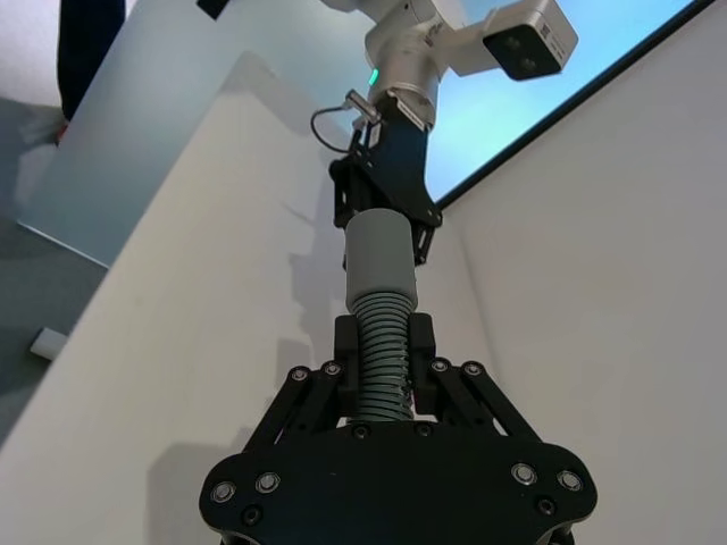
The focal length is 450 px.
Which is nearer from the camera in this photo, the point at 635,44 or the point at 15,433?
the point at 15,433

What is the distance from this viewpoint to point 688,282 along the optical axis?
1.796ft

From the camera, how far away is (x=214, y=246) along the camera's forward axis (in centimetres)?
38.8

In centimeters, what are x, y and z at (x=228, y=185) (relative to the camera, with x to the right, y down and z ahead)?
(-13.6, -8.6, 44.4)

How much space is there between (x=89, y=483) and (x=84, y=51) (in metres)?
0.853

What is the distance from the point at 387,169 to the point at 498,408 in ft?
0.668

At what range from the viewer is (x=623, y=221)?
2.157 feet

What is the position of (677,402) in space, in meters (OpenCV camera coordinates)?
(0.350, 0.147, 0.496)

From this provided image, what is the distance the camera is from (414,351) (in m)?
0.159

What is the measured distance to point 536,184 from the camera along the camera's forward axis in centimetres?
83.0

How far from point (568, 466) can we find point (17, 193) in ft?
4.180

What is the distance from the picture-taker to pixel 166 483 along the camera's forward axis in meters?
0.264

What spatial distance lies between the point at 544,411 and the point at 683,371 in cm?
18.2

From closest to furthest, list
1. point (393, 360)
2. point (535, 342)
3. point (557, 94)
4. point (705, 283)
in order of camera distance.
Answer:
point (393, 360), point (705, 283), point (535, 342), point (557, 94)

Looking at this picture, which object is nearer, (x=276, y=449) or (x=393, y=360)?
(x=276, y=449)

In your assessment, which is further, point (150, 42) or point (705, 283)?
point (150, 42)

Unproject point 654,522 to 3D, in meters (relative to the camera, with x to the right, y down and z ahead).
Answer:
(0.295, 0.257, 0.452)

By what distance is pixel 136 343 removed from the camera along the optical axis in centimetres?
29.1

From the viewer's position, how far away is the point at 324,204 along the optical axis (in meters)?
0.578

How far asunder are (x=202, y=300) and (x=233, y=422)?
98 millimetres

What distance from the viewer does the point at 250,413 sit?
33.6 cm

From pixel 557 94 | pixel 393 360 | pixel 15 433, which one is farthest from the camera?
pixel 557 94

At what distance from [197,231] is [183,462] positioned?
189mm
